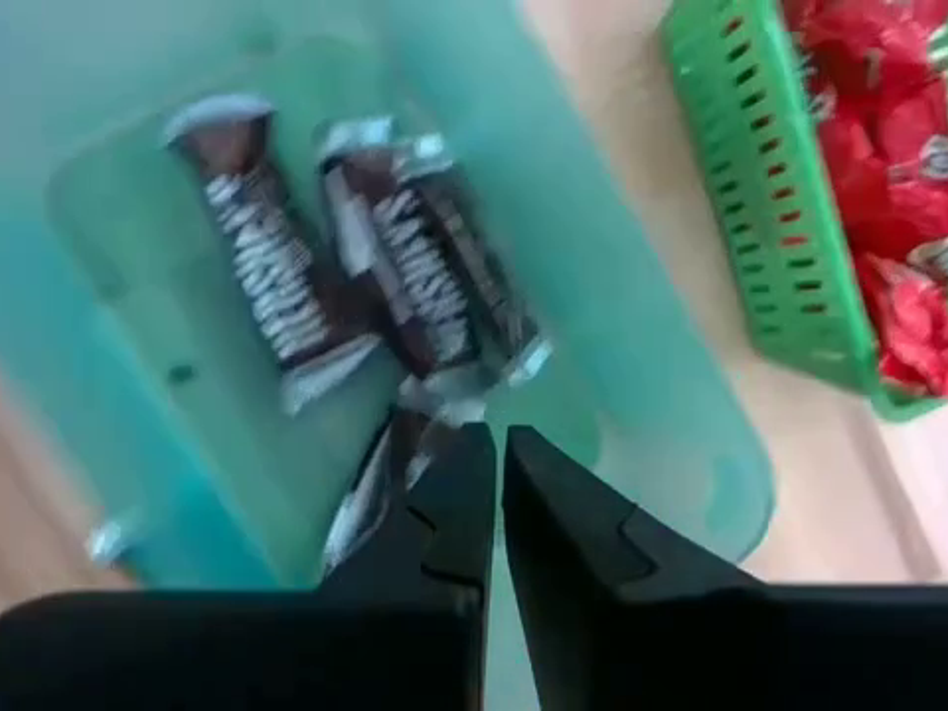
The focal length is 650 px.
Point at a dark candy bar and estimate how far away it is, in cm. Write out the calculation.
Location: (305, 305)
Edge pixels: (212, 98), (336, 384)
Size in the image = sqrt((336 - 212)^2 + (384 - 98)^2) = 312 px
Real size: about 8.5 cm
Depth = focal length * real size / size in the image = 650 * 8.5 / 312 = 17.7 cm
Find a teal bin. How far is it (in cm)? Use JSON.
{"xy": [2, 101], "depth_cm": 17.5}
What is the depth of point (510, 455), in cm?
9.3
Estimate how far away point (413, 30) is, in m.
0.198
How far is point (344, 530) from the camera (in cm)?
17.6
